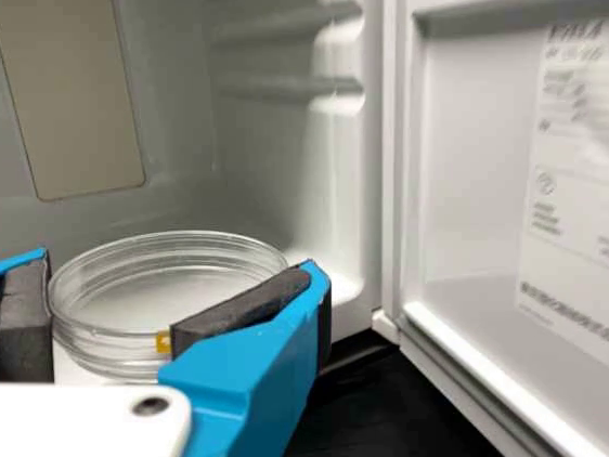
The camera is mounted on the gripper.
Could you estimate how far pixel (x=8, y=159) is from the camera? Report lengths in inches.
~18.2 inches

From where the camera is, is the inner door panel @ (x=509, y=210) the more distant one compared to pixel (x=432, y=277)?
no

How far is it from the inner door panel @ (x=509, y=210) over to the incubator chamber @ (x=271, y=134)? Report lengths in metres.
~0.265 metres

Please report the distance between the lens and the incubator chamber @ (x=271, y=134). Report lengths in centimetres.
~44.5 centimetres

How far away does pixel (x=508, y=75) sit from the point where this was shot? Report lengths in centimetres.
~20.8 centimetres

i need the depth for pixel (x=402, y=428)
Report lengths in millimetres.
~352 millimetres

